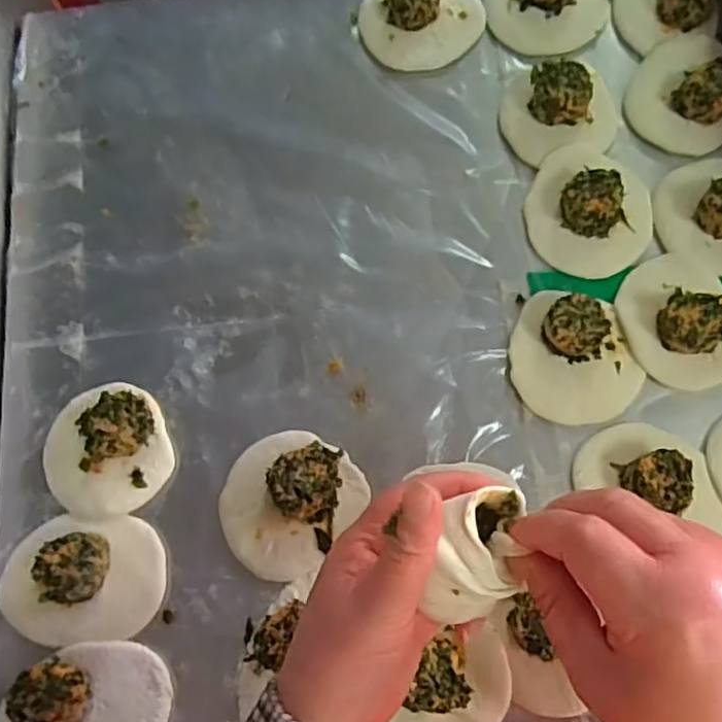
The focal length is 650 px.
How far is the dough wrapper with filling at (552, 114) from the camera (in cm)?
47.6
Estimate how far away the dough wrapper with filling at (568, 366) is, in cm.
43.3
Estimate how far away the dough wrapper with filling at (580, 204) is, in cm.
45.7
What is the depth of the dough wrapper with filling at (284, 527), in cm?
41.3
